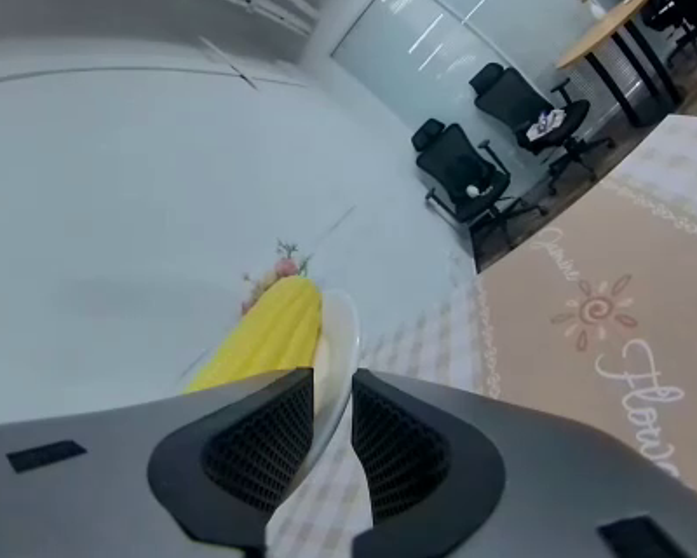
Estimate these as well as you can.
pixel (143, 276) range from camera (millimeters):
474
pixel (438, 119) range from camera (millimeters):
2098
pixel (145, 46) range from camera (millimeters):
805
